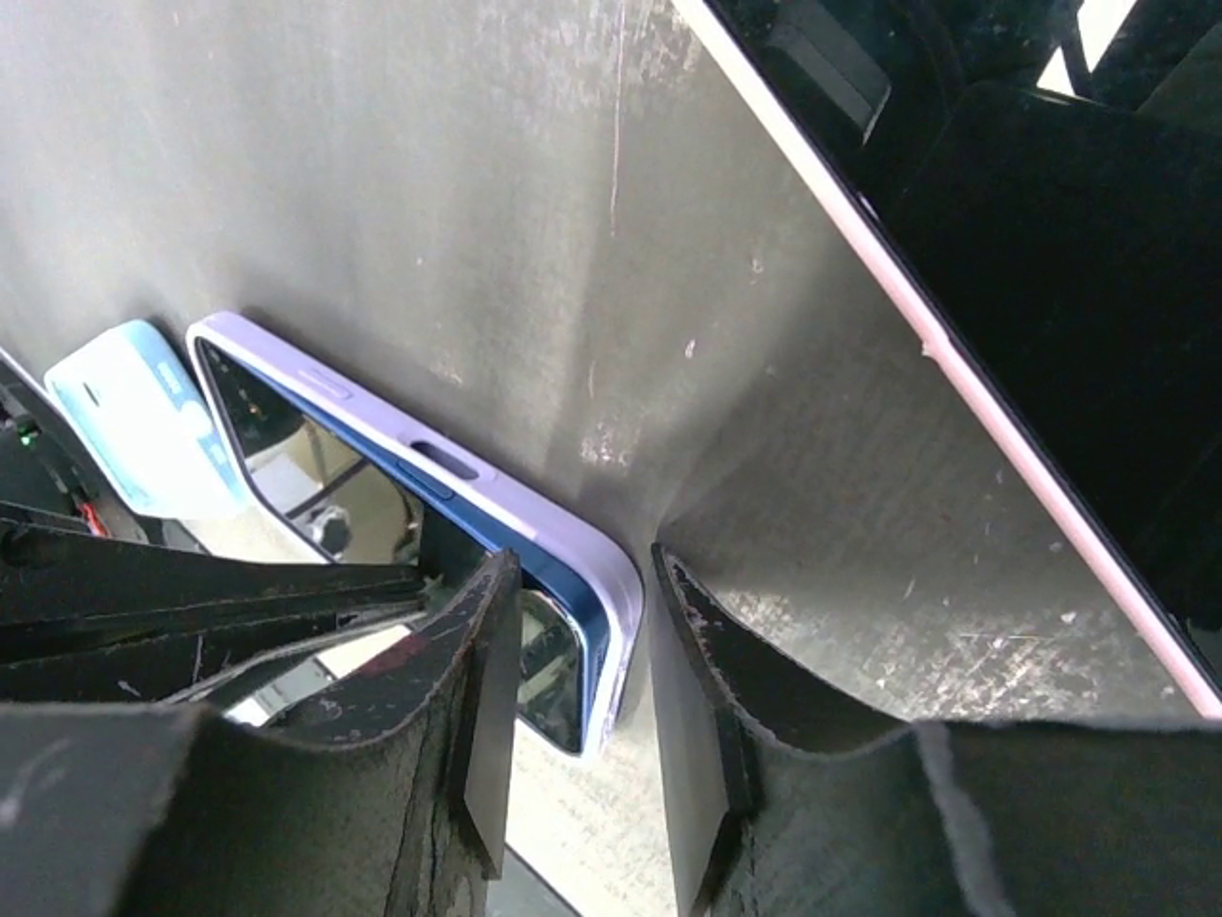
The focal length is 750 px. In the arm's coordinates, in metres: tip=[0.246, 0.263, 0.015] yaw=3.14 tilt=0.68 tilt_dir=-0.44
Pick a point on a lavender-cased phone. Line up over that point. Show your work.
Lavender-cased phone: at (579, 568)
Going straight down, the gripper lands at: (592, 566)
Offset right in the image ≈ -0.002 m
Offset up in the image ≈ -0.001 m
Image right, in the arm's axes = (cos(yaw), sin(yaw)) = (cos(3.14), sin(3.14)) = (-1.000, 0.002)
Image up, in the arm's axes = (-sin(yaw), cos(yaw)) = (-0.002, -1.000)
Move = offset right * image right + offset up * image up = -0.002 * (-1.000, 0.002) + (-0.001) * (-0.002, -1.000) = (0.002, 0.001) m
New position = tip + move = (0.246, 0.263) + (0.002, 0.001) = (0.248, 0.264) m
Distance to move = sqrt(0.002^2 + 0.001^2) = 0.002 m
Lined up already (within 0.02 m)? 0.002 < 0.02, so yes
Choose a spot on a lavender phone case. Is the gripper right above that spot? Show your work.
Lavender phone case: at (527, 514)
Going straight down, the gripper lands at: (592, 566)
Offset right in the image ≈ -0.018 m
Offset up in the image ≈ 0.003 m
Image right, in the arm's axes = (cos(yaw), sin(yaw)) = (cos(3.14), sin(3.14)) = (-1.000, 0.002)
Image up, in the arm's axes = (-sin(yaw), cos(yaw)) = (-0.002, -1.000)
Move = offset right * image right + offset up * image up = -0.018 * (-1.000, 0.002) + 0.003 * (-0.002, -1.000) = (0.018, -0.003) m
New position = tip + move = (0.246, 0.263) + (0.018, -0.003) = (0.264, 0.260) m
Distance to move = sqrt(0.018^2 + (-0.003)^2) = 0.018 m
Lined up (within 0.02 m)? 0.018 < 0.02, so yes
